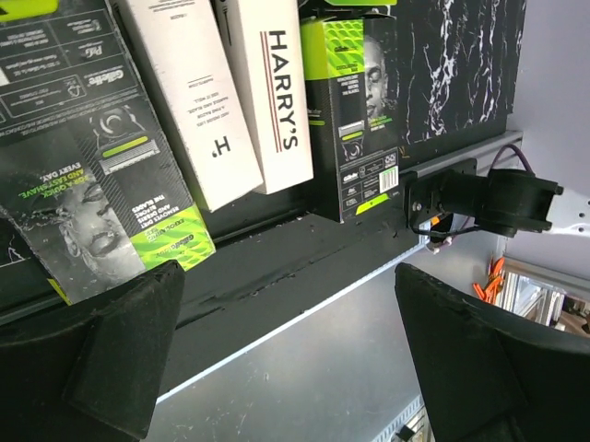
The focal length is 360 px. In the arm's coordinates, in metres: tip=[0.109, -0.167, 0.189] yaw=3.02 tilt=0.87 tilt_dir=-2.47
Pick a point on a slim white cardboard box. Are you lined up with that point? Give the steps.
Slim white cardboard box: at (172, 39)
Going straight down, the gripper lands at: (170, 209)
Error right in the picture ≈ 0.017 m
Error up in the picture ≈ 0.111 m
Picture right, in the arm's axes = (cos(yaw), sin(yaw)) = (cos(3.02), sin(3.02)) = (-0.993, 0.121)
Picture up, in the arm's axes = (-sin(yaw), cos(yaw)) = (-0.121, -0.993)
Move = error right * picture right + error up * picture up = 0.017 * (-0.993, 0.121) + 0.111 * (-0.121, -0.993) = (-0.030, -0.108) m
New position = tip + move = (0.109, -0.167) + (-0.030, -0.108) = (0.079, -0.275) m
Length of the move = sqrt((-0.030)^2 + (-0.108)^2) = 0.112 m
Lined up (within 0.02 m)? 0.112 >= 0.02, so no
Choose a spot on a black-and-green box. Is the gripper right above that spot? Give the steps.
Black-and-green box: at (348, 54)
Going straight down, the gripper lands at: (170, 209)
Error right in the picture ≈ 0.166 m
Error up in the picture ≈ 0.115 m
Picture right, in the arm's axes = (cos(yaw), sin(yaw)) = (cos(3.02), sin(3.02)) = (-0.993, 0.121)
Picture up, in the arm's axes = (-sin(yaw), cos(yaw)) = (-0.121, -0.993)
Move = error right * picture right + error up * picture up = 0.166 * (-0.993, 0.121) + 0.115 * (-0.121, -0.993) = (-0.179, -0.094) m
New position = tip + move = (0.109, -0.167) + (-0.179, -0.094) = (-0.070, -0.261) m
Length of the move = sqrt((-0.179)^2 + (-0.094)^2) = 0.202 m
Lined up (within 0.02 m)? 0.202 >= 0.02, so no
